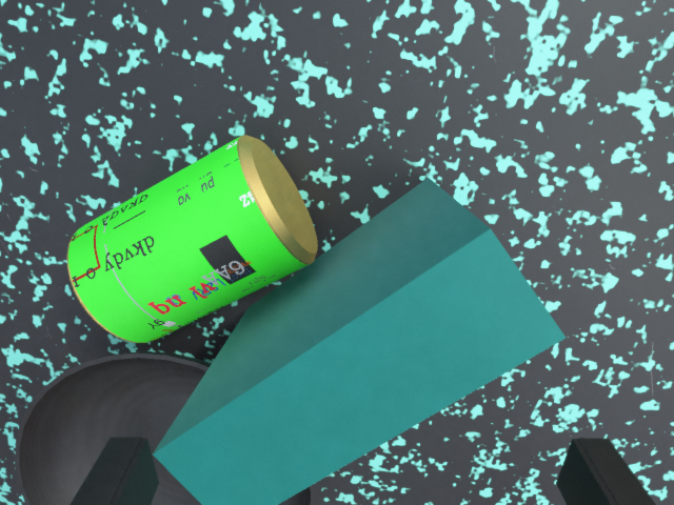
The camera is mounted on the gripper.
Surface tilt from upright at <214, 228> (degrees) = 83
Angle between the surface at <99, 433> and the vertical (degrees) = 62
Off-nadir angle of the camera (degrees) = 17
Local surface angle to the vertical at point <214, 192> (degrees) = 60
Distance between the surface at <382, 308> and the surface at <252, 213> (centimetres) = 8
